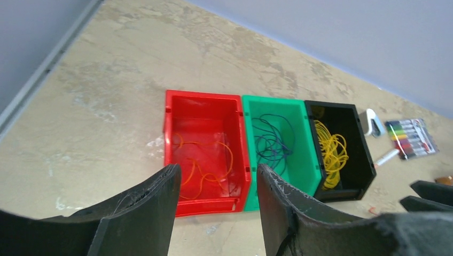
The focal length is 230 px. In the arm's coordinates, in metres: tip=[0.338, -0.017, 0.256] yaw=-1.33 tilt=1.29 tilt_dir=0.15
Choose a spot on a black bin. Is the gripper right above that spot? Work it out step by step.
Black bin: pixel (337, 114)
Going straight down, the gripper lands at: (177, 209)
Gap right in the picture ≈ 0.299 m
Gap up in the picture ≈ 0.188 m
Picture right, in the arm's axes = (cos(yaw), sin(yaw)) = (cos(-1.33), sin(-1.33)) = (0.238, -0.971)
Picture up, in the arm's axes = (-sin(yaw), cos(yaw)) = (0.971, 0.238)
Move = gap right × picture right + gap up × picture up = 0.299 × (0.238, -0.971) + 0.188 × (0.971, 0.238) = (0.254, -0.246) m
Goal = tip + move = (0.338, -0.017) + (0.254, -0.246) = (0.592, -0.263) m
Distance to move = √(0.254² + (-0.246)²) = 0.354 m
Lined up (within 0.02 m)? 0.354 ≥ 0.02, so no
